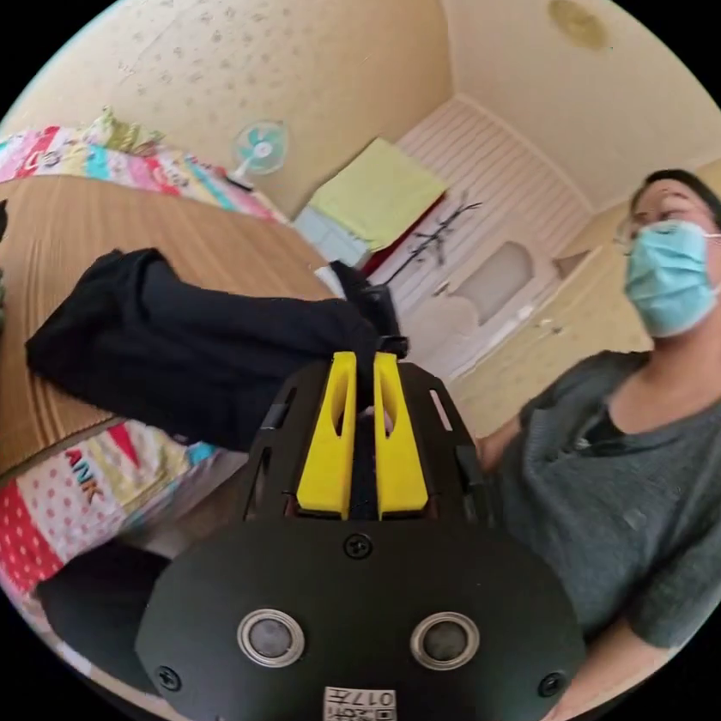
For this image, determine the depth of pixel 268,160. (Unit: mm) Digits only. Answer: 1639
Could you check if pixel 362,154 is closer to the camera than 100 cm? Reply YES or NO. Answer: NO
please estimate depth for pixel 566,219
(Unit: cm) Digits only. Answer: 229.4
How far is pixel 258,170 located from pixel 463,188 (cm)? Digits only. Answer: 264.4
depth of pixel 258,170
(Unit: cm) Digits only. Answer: 169.8
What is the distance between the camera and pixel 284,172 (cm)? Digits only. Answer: 232.0
